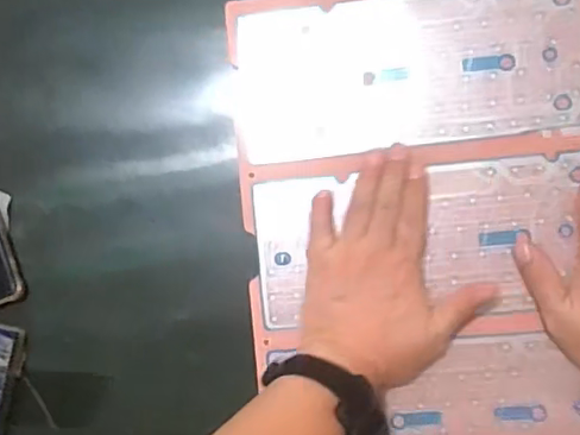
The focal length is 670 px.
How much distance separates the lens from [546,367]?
465 millimetres

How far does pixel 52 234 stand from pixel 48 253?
0.01 meters

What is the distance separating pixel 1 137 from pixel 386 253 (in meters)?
0.31

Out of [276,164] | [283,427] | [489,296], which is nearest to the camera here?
[283,427]

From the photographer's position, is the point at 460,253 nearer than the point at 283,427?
No

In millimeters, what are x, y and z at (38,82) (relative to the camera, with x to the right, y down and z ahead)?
(-194, -103, 516)

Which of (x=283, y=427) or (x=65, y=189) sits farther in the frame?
(x=65, y=189)

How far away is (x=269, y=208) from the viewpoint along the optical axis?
19.10 inches

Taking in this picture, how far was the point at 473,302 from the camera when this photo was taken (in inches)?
17.32

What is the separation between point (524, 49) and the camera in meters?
0.47

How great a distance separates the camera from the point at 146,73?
0.51 metres

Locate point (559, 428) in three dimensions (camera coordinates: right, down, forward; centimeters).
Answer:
(18.8, 14.8, 46.0)

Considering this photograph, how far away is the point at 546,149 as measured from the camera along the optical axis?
468 mm

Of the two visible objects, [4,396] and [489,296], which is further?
[4,396]

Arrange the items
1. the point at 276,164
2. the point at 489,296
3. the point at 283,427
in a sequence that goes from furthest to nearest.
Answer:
the point at 276,164 > the point at 489,296 > the point at 283,427

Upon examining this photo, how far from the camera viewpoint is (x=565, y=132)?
465 mm

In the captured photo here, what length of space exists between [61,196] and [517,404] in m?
0.37

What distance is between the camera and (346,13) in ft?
1.59

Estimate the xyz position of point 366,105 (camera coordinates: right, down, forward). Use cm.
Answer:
(5.5, -8.0, 48.1)

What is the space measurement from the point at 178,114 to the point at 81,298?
15.7 cm

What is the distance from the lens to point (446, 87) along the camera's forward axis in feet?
1.55

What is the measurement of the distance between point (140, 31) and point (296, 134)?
144 millimetres

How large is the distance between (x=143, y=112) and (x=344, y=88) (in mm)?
153
